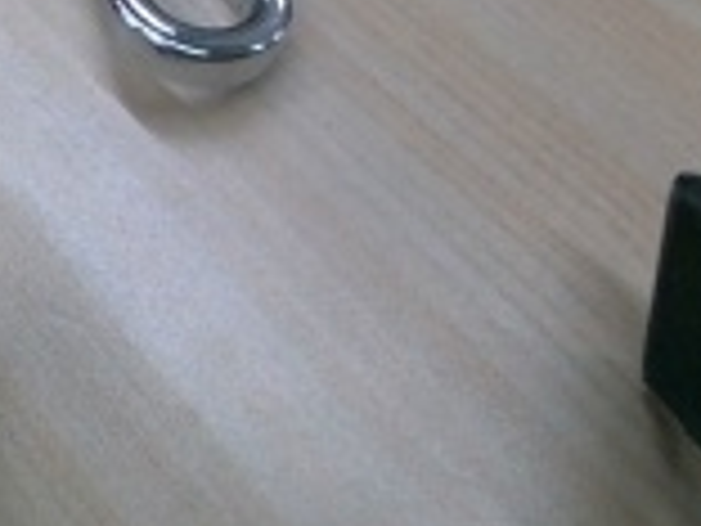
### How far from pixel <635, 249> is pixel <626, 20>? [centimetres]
3.3

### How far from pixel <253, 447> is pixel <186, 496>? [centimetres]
0.8

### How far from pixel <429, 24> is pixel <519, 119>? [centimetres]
1.7

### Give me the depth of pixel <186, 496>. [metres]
0.098

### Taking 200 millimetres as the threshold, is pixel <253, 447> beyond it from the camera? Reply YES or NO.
NO

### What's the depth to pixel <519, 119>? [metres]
0.122

